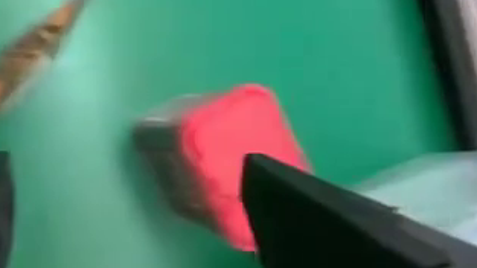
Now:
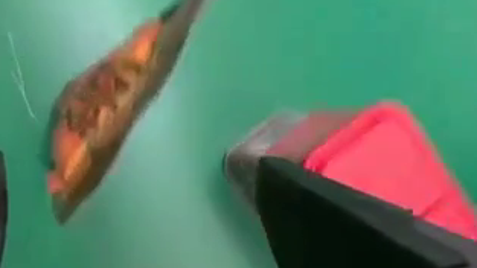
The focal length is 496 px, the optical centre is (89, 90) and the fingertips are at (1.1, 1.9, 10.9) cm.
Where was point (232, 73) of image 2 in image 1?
[144, 55]
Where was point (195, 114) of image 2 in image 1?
[109, 88]
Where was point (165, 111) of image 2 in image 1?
[86, 82]
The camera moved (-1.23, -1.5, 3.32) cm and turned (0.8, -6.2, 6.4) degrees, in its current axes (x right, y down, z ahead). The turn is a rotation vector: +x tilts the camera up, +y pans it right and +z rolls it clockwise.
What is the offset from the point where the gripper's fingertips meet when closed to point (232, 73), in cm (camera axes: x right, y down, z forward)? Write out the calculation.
In image 1: (144, 55)
Lens distortion: small
Without the rotation = (144, 55) rotated by (-0.8, 6.2, -6.4) degrees = (195, 52)
Parallax in x = 195 - 232 = -37 px
Pixels from centre = 195 - 89 = 106 px
Depth = (focal length · move right - pixels from centre · move ahead) / parallax = (496 · (-1.23) - 106 · 3.32) / (-37) = (-610.08 - 351.92) / (-37) = -962 / (-37) = 26.0 cm
Right of the camera = (x - centre x) · depth / focal length = (232 - 89) · 26.0 / 496 = 7.5 cm
Down from the camera = (y - centre y) · depth / focal length = (73 - 90) · 26.0 / 496 = -0.9 cm
Offset = (right, down, depth) - fingertips = (7.5, -0.9, 26.0) - (1.1, 1.9, 10.9) = (6.4, -2.8, 15.1) cm
Between the fingers? no
